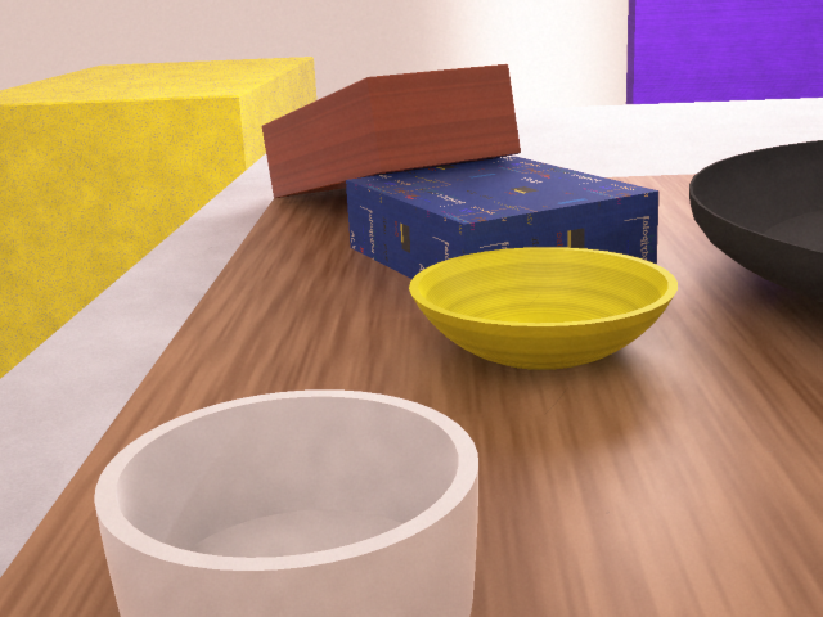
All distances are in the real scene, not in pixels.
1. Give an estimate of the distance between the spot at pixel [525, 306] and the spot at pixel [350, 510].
14 cm
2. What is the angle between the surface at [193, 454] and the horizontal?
87°
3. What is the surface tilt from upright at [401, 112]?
14°
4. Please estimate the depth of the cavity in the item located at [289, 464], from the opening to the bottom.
3 cm
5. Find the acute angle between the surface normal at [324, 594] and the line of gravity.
87°
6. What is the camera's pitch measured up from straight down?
72°
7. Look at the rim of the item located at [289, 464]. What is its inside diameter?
7 cm
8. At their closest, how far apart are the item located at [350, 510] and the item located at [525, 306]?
7 cm
